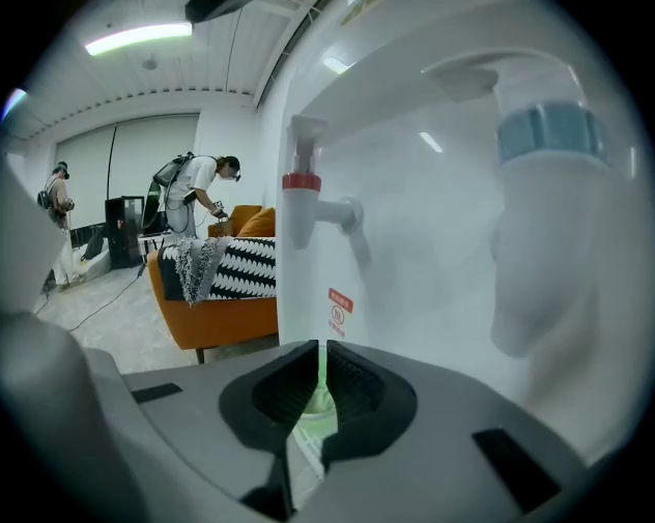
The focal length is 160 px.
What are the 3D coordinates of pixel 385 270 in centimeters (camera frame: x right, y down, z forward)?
(3.7, 0.6, 9.8)

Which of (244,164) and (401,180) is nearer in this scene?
(401,180)

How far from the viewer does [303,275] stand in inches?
6.84

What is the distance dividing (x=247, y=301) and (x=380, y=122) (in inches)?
22.85

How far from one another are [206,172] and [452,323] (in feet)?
5.923

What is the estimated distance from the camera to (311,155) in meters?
0.084

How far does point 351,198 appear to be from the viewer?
0.381 feet

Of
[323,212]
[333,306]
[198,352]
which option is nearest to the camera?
[323,212]

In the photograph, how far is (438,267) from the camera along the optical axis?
70 millimetres

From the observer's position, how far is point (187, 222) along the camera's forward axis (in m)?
1.150

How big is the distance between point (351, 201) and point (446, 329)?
10.5 centimetres

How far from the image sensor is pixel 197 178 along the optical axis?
1076 millimetres

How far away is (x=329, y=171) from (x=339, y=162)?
1.5cm

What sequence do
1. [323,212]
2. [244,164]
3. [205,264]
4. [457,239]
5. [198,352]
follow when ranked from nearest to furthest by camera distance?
1. [457,239]
2. [323,212]
3. [205,264]
4. [198,352]
5. [244,164]

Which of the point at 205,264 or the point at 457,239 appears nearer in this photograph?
the point at 457,239

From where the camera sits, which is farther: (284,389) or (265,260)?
(265,260)

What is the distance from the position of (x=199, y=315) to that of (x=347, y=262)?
575mm

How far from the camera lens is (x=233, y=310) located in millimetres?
492

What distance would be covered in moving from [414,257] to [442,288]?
22mm

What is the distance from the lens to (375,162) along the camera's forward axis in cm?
9.4

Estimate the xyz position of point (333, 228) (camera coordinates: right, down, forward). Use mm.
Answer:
(5, -29, 137)

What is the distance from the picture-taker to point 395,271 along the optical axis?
0.092m

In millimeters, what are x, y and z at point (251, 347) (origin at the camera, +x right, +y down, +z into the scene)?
(-392, 442, 700)
